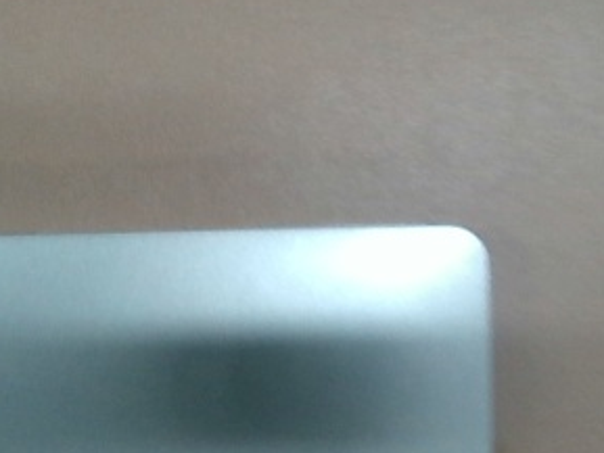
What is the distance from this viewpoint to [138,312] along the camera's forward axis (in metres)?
0.222

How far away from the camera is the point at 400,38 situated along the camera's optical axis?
0.745ft

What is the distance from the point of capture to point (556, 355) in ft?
0.723

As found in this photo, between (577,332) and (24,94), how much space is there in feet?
0.559

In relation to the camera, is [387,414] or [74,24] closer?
[387,414]

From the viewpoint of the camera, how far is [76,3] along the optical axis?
0.236m

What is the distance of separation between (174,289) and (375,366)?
58mm

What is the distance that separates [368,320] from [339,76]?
0.069m

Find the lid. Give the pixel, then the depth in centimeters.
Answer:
(80,378), 22.4 centimeters

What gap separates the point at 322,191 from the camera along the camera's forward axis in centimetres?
22.8

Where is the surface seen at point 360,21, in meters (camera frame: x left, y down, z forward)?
(-0.016, -0.057, 0.228)

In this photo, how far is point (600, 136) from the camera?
0.221 meters

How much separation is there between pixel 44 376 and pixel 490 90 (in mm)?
147

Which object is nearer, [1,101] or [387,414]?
[387,414]

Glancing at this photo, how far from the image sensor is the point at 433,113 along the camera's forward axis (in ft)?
0.740

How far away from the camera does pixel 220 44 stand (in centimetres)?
23.2

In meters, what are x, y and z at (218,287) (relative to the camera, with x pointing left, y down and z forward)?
(0.022, 0.017, 0.220)
